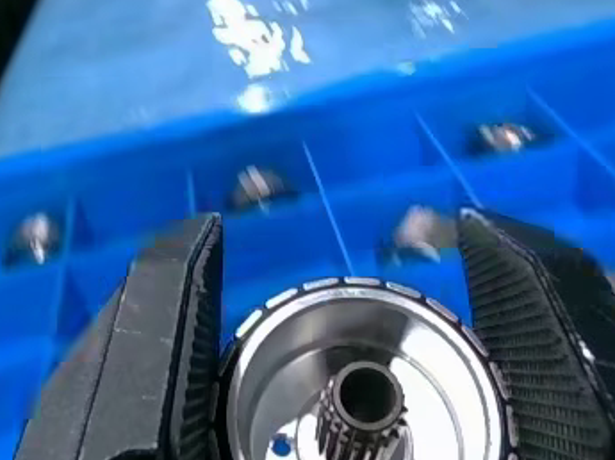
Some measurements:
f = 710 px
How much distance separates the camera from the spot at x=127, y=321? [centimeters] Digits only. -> 7.5
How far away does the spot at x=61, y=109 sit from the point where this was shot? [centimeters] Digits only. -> 47.5
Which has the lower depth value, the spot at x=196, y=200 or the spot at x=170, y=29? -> spot at x=196, y=200
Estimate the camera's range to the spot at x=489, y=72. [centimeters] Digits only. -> 29.8
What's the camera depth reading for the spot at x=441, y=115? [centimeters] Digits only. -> 30.2
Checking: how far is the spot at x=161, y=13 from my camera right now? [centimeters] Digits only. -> 59.6
